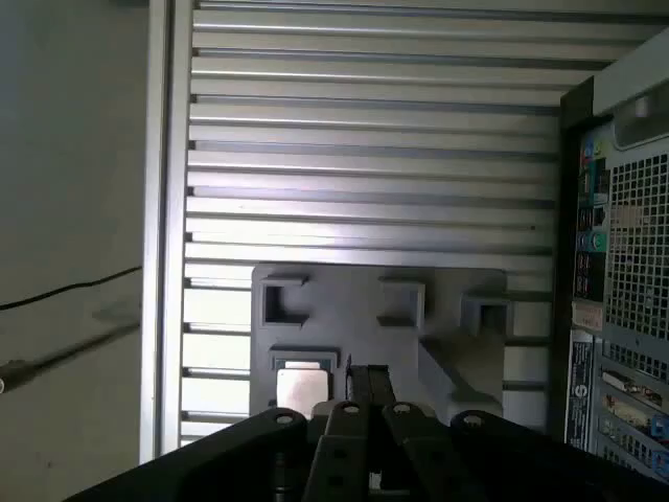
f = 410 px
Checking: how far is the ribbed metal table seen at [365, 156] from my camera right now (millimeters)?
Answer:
I'd say 354 millimetres.
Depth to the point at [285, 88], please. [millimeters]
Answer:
The point at [285, 88] sits about 353 millimetres away.
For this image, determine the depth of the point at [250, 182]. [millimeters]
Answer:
The camera is 357 millimetres from the point at [250, 182].
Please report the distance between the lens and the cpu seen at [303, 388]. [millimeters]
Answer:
Close to 340 millimetres.
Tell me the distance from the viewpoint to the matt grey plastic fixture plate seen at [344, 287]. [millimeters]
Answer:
Somewhere near 353 millimetres.
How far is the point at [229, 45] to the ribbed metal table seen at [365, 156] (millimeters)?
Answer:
About 151 millimetres, straight-line.
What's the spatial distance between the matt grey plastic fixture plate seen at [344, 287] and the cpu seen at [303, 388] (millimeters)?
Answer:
I'd say 90 millimetres.
